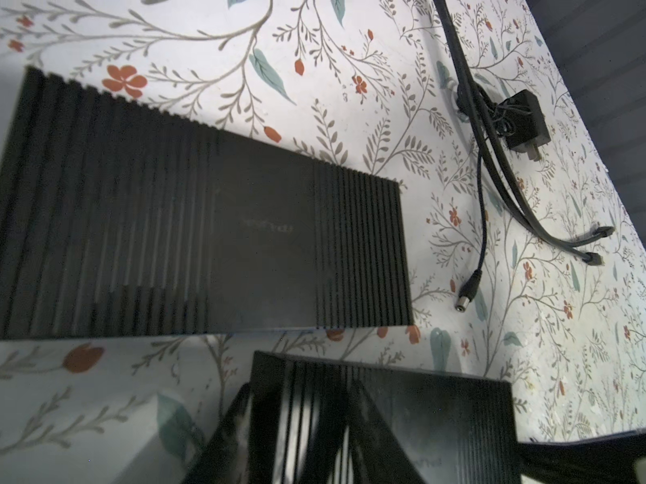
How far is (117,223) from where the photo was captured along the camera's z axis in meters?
0.069

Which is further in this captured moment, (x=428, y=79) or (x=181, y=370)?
(x=428, y=79)

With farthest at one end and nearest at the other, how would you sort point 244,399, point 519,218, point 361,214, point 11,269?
point 519,218, point 361,214, point 244,399, point 11,269

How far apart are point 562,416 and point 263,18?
13.76 inches

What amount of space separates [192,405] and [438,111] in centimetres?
25.7

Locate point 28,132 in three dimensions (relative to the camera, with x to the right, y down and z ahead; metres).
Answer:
(-0.075, -0.026, 0.063)

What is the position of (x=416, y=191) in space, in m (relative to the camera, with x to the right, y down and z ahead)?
(0.064, -0.033, 0.196)

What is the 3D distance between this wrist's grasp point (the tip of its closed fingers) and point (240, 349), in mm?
30

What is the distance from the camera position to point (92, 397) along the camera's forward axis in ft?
0.257

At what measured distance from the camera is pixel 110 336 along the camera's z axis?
2.52 inches

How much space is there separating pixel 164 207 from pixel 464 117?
275 mm

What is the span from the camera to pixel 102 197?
0.068m

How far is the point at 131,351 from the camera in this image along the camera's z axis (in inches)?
3.39

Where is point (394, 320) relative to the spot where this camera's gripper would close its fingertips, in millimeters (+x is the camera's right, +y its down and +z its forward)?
(39, -19, 27)

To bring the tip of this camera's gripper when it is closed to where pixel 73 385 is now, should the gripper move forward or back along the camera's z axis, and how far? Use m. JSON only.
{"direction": "back", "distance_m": 0.017}

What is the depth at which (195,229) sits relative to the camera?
81 millimetres

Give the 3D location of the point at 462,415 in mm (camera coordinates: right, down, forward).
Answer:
(61, 72, 126)

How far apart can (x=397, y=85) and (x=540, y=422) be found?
10.26 inches

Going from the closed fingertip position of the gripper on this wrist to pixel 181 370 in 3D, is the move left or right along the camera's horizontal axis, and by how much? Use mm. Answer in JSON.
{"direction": "left", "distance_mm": 42}

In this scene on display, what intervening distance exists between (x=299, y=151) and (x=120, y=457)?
0.445 feet

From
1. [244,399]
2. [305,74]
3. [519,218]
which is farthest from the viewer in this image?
[519,218]

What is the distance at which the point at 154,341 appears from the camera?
0.091m

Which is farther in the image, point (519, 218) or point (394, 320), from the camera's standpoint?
point (519, 218)

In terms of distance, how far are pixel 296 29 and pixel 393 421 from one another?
0.197m

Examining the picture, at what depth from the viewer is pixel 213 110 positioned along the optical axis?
0.122m

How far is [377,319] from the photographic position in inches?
4.51

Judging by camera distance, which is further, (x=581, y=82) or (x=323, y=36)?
(x=581, y=82)
